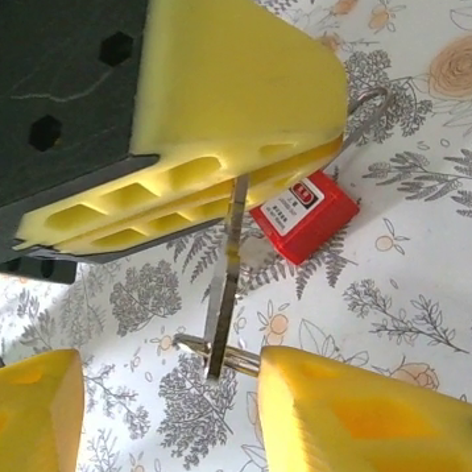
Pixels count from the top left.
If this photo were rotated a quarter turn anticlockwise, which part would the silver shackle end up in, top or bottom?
Top.

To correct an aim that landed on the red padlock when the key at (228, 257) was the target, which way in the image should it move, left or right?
Left.

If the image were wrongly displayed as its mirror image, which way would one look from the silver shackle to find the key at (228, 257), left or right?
Right.

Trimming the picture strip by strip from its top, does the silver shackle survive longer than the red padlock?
No.

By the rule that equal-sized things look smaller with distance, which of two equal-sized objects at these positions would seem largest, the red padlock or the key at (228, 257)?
The key.

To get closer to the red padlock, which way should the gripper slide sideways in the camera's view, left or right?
Right.

